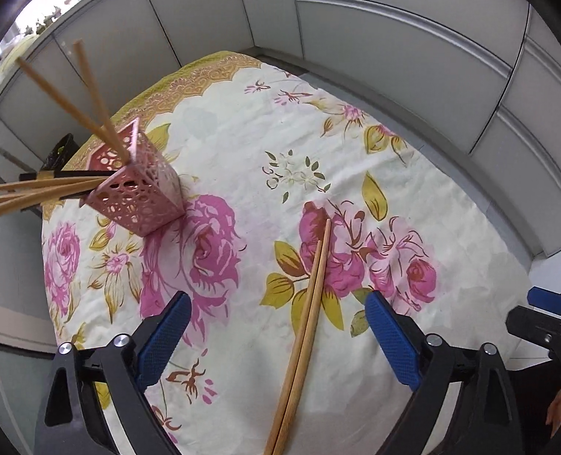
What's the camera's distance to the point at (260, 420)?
14.2 cm
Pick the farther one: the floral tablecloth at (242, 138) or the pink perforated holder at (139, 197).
the floral tablecloth
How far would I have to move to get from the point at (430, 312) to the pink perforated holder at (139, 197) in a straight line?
28.9 cm
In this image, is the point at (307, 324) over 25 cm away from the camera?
no
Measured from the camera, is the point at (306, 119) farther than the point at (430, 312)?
yes
